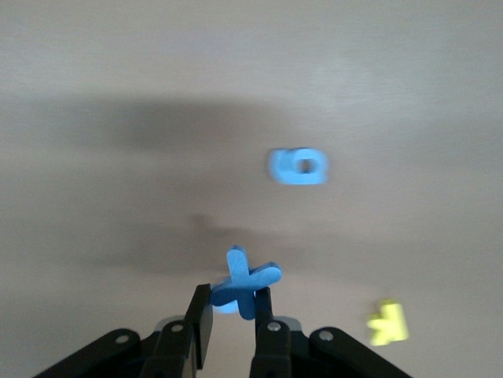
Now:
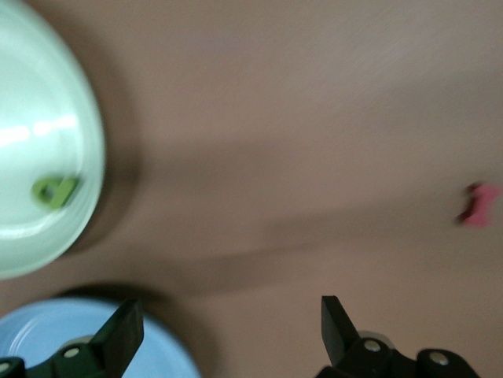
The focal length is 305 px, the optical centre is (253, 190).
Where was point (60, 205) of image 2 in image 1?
out of view
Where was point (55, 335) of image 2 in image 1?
out of view
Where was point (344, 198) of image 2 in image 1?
[17, 324]
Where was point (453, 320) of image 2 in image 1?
out of view
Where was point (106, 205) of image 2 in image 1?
out of view
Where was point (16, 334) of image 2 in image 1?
out of view
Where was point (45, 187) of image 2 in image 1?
out of view
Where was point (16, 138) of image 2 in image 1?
out of view
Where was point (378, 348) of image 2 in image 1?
on the gripper
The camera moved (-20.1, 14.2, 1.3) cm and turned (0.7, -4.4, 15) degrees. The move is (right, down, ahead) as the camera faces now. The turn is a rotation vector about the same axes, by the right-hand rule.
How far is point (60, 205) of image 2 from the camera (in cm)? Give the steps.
Match in image 1: out of view, so can't triangulate
Depth ≈ 22.3 cm
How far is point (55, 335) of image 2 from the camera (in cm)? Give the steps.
Match in image 1: out of view, so can't triangulate
Depth ≈ 26.0 cm
